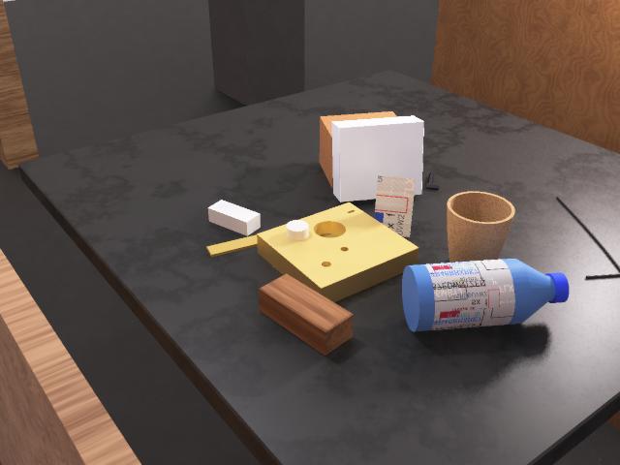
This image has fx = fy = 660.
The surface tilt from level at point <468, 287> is 40 degrees.
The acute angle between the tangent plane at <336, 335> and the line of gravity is 0 degrees.
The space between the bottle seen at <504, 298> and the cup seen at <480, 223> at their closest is 2.9 centimetres.
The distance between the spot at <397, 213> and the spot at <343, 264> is 12.9 centimetres.
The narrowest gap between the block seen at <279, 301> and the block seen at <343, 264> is 1.1 centimetres.
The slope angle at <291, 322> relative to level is 90 degrees.
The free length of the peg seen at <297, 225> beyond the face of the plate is 1.3 centimetres.
